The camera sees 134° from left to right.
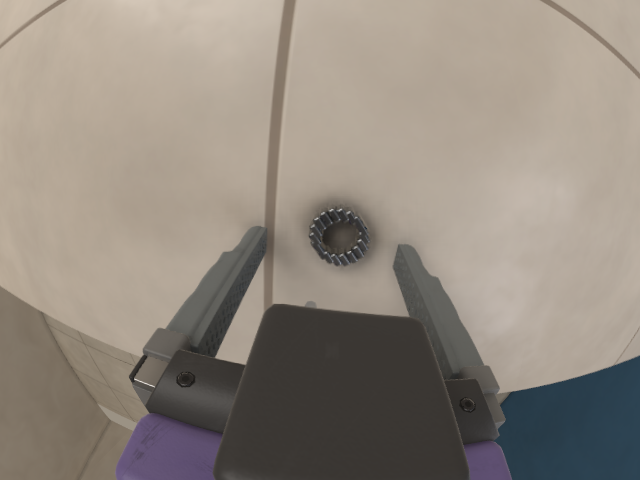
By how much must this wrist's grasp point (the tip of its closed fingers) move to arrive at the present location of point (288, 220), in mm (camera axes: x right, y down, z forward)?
(-28, -17, 9)

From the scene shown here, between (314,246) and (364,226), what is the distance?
0.108ft

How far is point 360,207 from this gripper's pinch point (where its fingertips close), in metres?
0.031

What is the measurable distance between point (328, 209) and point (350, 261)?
0.120ft

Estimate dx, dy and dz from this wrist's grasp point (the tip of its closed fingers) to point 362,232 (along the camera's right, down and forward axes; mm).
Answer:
(18, -9, -6)

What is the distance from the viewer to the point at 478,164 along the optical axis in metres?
0.154

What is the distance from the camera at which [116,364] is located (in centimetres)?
157.5

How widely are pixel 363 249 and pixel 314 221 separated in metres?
0.035

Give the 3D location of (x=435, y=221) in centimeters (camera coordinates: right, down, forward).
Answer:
(7.7, -1.2, 17.2)

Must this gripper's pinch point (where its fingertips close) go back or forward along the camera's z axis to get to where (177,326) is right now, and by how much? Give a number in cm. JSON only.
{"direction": "back", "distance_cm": 8.9}

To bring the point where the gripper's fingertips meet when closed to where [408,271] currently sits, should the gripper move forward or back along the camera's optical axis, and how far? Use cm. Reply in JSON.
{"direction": "back", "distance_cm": 3.1}

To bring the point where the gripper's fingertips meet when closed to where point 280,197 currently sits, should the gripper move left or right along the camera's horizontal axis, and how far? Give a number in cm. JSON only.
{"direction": "left", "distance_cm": 3.2}

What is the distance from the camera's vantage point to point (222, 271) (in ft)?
0.370

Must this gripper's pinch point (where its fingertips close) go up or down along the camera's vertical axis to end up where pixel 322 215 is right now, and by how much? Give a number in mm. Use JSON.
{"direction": "up", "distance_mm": 19}

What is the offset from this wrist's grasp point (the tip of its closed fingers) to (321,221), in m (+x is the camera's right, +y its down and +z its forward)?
(-0.006, -0.016, -0.007)

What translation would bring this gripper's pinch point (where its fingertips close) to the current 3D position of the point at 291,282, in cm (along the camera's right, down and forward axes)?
(-2.8, 2.6, 2.9)

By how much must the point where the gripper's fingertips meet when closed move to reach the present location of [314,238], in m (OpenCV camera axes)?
(-0.011, -0.006, -0.003)

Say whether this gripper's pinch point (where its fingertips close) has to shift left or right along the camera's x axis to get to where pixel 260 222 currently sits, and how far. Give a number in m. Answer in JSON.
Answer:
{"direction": "left", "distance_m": 0.047}

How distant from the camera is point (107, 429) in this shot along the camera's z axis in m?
2.104

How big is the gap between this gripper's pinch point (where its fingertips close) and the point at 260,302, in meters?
0.080
